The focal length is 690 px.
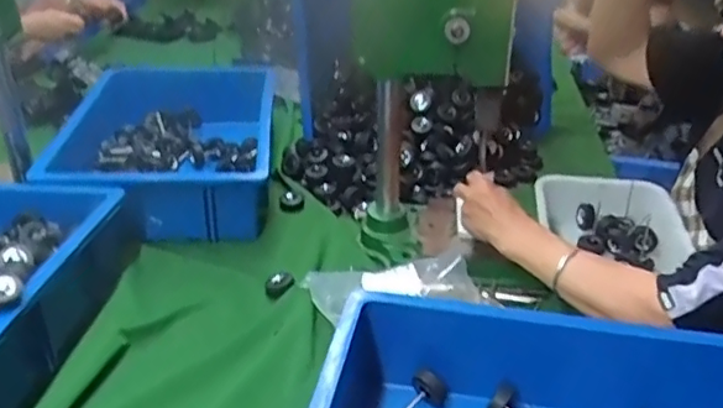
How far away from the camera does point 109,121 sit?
48.50 inches

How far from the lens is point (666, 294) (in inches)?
26.63

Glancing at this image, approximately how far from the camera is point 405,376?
71.7cm

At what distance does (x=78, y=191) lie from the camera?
0.87 m

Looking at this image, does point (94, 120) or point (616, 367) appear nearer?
point (616, 367)

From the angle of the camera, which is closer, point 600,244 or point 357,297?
point 357,297

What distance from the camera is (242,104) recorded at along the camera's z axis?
4.276 ft

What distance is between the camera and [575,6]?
2111 millimetres

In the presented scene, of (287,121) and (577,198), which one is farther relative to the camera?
(287,121)

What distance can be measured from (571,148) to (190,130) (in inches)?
28.39

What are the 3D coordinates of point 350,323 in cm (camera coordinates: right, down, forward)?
(-1.1, 11.6, 66.9)

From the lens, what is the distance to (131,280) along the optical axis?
0.90 metres

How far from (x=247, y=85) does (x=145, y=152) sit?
10.24 inches

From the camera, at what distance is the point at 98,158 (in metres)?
1.07

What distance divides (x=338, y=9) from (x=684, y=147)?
0.68m

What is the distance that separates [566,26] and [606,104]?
812 millimetres

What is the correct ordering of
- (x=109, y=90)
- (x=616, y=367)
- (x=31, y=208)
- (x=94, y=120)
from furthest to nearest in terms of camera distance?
(x=109, y=90) → (x=94, y=120) → (x=31, y=208) → (x=616, y=367)

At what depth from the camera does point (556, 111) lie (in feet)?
4.29

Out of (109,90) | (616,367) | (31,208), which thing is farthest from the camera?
(109,90)

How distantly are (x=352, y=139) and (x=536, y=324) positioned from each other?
1.949 ft

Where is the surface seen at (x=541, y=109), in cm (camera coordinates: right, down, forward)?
(34.3, -18.0, 130.1)

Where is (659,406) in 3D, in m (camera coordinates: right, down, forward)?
(0.291, 0.197, 0.669)

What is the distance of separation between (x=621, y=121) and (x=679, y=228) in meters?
0.52
